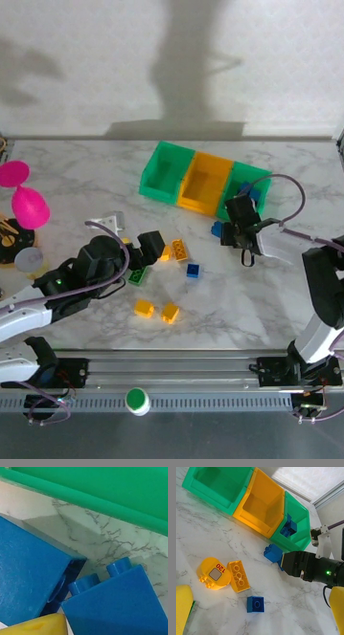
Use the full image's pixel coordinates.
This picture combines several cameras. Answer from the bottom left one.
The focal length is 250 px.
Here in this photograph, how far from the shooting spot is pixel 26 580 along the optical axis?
94mm

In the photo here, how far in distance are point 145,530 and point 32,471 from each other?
0.06 m

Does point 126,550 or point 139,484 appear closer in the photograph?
point 139,484

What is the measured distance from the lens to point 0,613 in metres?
0.10

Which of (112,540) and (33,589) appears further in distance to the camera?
(112,540)

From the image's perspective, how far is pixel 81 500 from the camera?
91mm

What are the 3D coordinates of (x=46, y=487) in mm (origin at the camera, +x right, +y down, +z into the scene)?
(-13, -23, 93)

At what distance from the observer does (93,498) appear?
0.09m

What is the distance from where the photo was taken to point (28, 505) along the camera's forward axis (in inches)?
5.10

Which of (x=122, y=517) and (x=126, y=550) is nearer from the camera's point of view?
(x=122, y=517)

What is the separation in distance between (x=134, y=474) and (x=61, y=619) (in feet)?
0.18

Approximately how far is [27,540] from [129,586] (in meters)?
0.04

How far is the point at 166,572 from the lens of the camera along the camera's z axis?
0.379 ft

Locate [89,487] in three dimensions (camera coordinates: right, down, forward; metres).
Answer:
(0.002, -0.022, 0.086)

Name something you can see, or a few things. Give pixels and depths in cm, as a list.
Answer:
- green plastic bin [138,497]: 8.1 cm
- small blue studded plastic brick [113,613]: 8.7 cm

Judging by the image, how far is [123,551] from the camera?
0.393 feet

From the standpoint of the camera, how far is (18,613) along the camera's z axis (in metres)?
0.10
